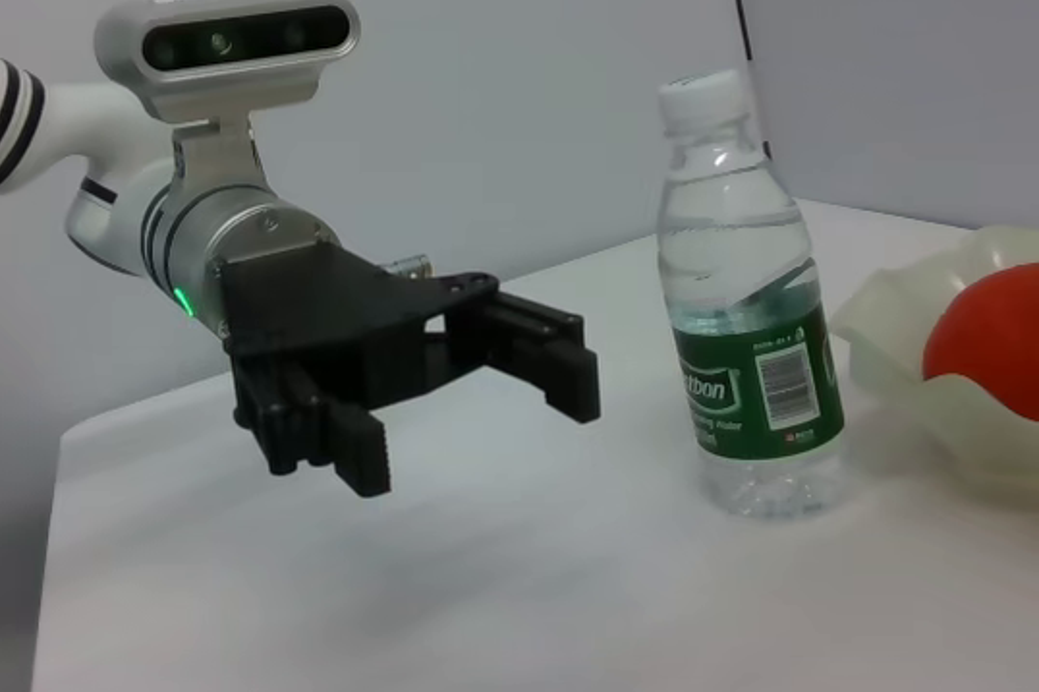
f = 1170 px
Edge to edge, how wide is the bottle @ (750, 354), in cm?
approx. 5.9 centimetres

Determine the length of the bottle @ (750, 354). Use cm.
approx. 17.7 centimetres

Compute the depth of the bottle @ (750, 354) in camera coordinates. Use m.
approx. 0.452 metres

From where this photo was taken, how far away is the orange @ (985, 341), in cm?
approx. 46.6 centimetres

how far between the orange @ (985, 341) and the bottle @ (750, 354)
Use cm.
approx. 9.7 centimetres

